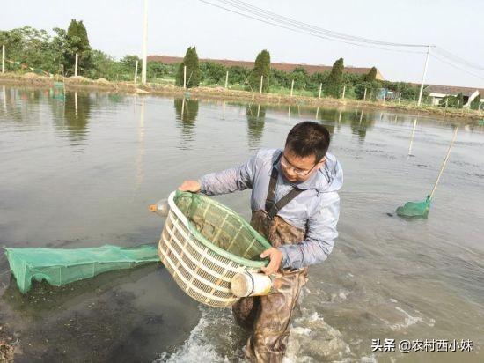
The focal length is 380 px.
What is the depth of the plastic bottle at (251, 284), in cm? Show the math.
Edges: (230, 286), (272, 282)
True size ≈ 25.9 cm
Size in pixels = √((272 - 230)² + (286 - 282)²) = 42 px
Depth = focal length × true size / size in pixels = 380 × 25.9 / 42 = 234.3 cm
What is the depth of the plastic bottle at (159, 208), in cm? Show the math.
Edges: (148, 207), (168, 207)
True size ≈ 14.7 cm
Size in pixels = 168 - 148 = 20 px
Depth = focal length × true size / size in pixels = 380 × 14.7 / 20 = 279.3 cm
